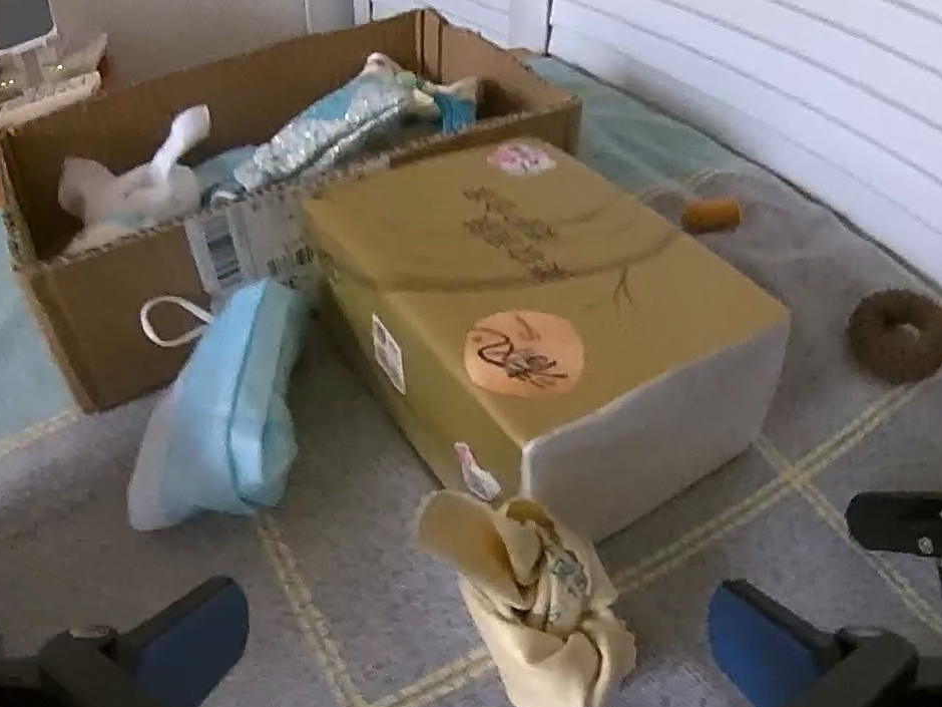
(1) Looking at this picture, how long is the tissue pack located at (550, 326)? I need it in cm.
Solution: 15.5
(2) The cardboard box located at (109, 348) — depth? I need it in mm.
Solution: 234
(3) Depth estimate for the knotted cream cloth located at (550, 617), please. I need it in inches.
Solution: 6.5
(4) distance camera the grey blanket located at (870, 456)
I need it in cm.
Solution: 23.3
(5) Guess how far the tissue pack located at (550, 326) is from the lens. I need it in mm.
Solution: 188
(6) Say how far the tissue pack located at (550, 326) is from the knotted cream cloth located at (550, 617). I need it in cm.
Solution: 7.2
